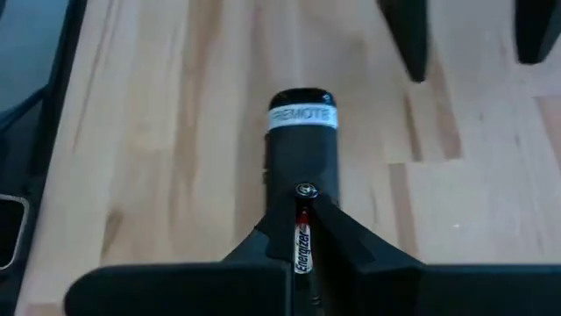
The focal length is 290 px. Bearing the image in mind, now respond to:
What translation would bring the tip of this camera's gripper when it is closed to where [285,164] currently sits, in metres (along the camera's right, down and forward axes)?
(-0.009, -0.016, 0.036)

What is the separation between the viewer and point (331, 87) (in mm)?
204

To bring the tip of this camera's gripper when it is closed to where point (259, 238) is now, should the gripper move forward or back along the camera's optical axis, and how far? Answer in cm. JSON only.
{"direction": "back", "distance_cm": 3.9}

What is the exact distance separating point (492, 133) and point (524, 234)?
0.061 metres

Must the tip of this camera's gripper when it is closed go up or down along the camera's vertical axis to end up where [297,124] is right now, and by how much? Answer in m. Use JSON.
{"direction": "up", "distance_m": 0.037}

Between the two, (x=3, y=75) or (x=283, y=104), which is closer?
(x=283, y=104)

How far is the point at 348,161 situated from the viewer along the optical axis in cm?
18.4

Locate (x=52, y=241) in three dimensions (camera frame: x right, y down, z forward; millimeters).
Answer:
(-161, 58, 198)

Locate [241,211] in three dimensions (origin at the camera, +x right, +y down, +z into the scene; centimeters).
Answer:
(-2.6, 3.4, 18.4)

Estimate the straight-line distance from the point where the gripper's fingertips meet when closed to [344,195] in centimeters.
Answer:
7.4

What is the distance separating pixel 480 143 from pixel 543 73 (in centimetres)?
6.6

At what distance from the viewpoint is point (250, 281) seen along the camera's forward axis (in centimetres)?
3.5

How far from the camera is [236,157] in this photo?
7.76 inches

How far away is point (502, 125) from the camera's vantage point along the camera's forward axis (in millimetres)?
176

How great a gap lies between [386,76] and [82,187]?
23.4 centimetres

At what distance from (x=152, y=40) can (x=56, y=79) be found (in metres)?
0.084

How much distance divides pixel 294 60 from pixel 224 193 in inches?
4.42

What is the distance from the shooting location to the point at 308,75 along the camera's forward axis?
21.0 centimetres

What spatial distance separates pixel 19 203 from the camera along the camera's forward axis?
0.642ft

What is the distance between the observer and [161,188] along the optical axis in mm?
198

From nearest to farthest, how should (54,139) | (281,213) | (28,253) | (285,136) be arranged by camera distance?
(281,213) < (285,136) < (28,253) < (54,139)

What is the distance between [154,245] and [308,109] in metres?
0.132

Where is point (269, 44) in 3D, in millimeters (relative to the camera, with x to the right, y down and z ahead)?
(-10, -91, 225)

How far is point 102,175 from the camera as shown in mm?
209

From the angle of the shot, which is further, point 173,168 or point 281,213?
point 173,168

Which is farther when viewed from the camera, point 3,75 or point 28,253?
point 3,75

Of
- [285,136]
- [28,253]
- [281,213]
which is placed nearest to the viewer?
[281,213]
